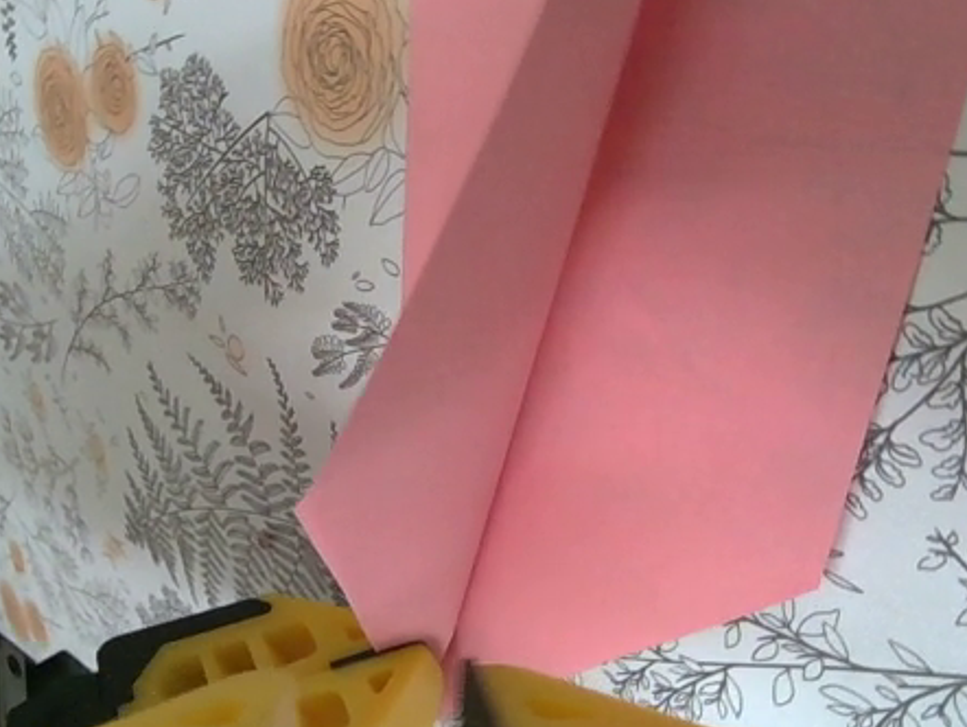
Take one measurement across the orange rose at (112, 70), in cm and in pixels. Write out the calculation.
Actual size ≈ 2.8 cm
Opposite edges: (112, 36), (112, 132)
Size in pixels = 132 - 36 = 96 px
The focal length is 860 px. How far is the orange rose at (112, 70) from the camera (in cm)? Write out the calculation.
Depth = focal length × actual size / size in pixels = 860 × 2.8 / 96 = 25.1 cm
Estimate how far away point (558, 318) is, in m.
0.16
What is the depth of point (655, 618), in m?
0.16
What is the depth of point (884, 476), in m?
0.12
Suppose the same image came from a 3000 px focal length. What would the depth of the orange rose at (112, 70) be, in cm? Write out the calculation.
Depth = focal length × actual size / size in pixels = 3000 × 2.8 / 96 = 87.5 cm
